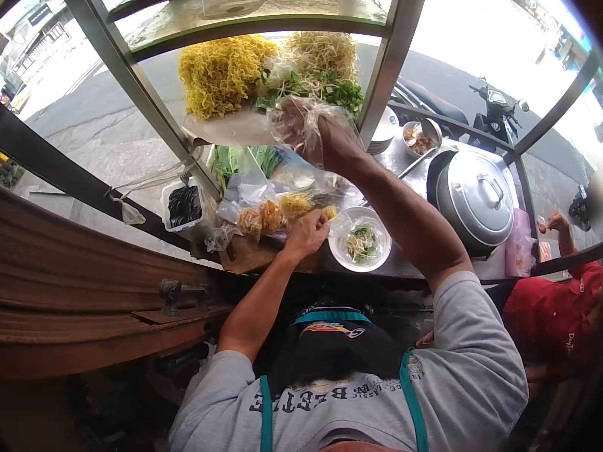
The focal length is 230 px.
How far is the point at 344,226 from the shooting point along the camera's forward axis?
547mm

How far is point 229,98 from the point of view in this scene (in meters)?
0.418

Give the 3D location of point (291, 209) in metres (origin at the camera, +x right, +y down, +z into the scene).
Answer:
(-0.028, -0.044, 0.627)

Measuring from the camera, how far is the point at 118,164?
225.5 centimetres

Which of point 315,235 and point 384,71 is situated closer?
point 384,71

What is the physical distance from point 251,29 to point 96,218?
2.463 m

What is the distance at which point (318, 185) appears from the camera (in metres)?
0.651

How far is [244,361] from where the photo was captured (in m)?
0.319

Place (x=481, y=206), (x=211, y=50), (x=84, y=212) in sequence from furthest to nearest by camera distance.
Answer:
1. (x=84, y=212)
2. (x=481, y=206)
3. (x=211, y=50)

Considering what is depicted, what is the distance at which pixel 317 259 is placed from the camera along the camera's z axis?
627mm

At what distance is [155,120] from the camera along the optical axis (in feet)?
0.988

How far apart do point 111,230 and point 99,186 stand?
195.1 centimetres

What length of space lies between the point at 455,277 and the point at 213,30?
45.1cm

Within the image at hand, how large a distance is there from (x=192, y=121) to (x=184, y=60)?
143 mm

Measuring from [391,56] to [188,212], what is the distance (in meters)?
0.507

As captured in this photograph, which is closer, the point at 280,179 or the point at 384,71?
the point at 384,71

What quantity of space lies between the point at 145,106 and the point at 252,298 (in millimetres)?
403

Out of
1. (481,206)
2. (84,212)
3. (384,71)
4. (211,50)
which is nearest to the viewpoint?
(384,71)

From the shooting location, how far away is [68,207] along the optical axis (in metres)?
1.391

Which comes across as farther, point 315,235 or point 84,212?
point 84,212

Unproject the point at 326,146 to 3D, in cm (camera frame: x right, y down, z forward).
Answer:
(3.3, -10.1, 28.4)

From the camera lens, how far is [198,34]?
7.63 inches

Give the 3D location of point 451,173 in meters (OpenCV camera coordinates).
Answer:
(0.485, -0.163, 0.614)
